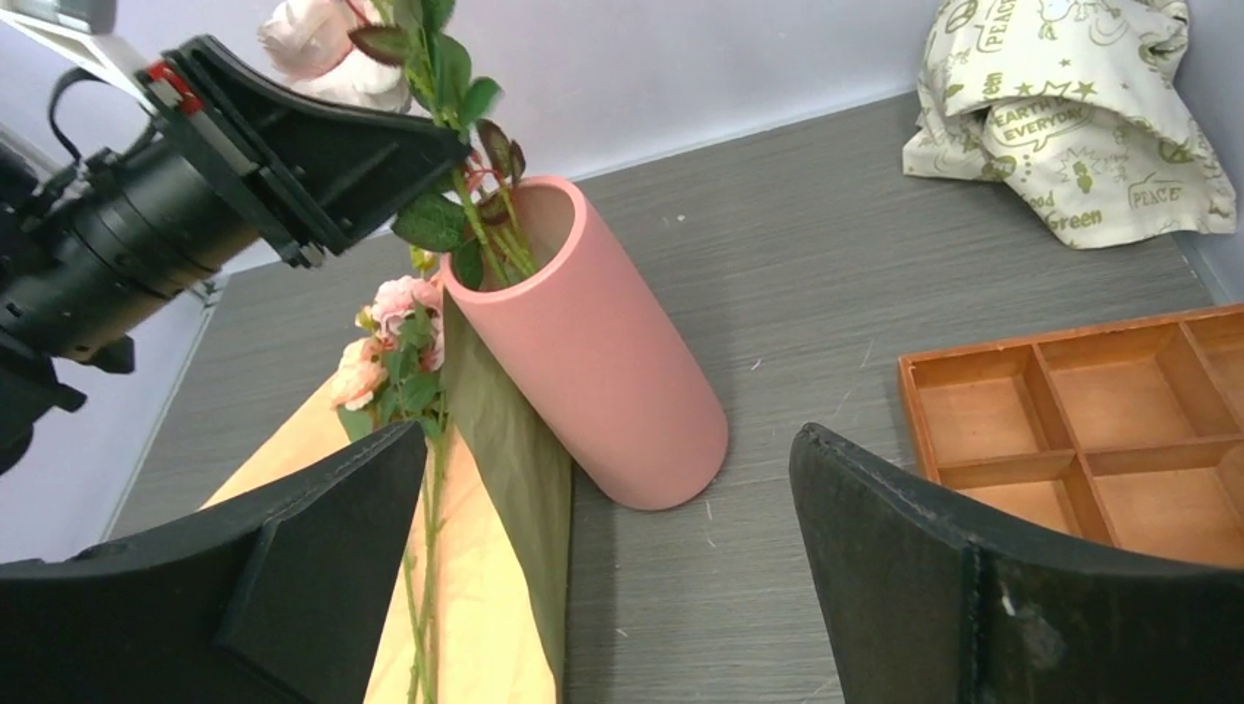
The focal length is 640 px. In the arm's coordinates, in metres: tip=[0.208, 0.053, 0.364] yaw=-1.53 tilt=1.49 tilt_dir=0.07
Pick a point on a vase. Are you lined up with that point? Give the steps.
Vase: pixel (577, 330)
Going straight down, the gripper lands at: (796, 673)
Offset right in the picture: about -0.062 m
Offset up in the picture: about 0.136 m
Picture right, in the arm's axes = (cos(yaw), sin(yaw)) = (cos(-1.53), sin(-1.53)) = (0.041, -0.999)
Picture up, in the arm's axes = (-sin(yaw), cos(yaw)) = (0.999, 0.041)
Move = offset right * picture right + offset up * picture up = -0.062 * (0.041, -0.999) + 0.136 * (0.999, 0.041) = (0.133, 0.068) m
Target = tip + move = (0.208, 0.053) + (0.133, 0.068) = (0.341, 0.121) m
Length of the move = sqrt(0.133^2 + 0.068^2) = 0.149 m
Lined up (within 0.02 m)? 0.149 >= 0.02, so no
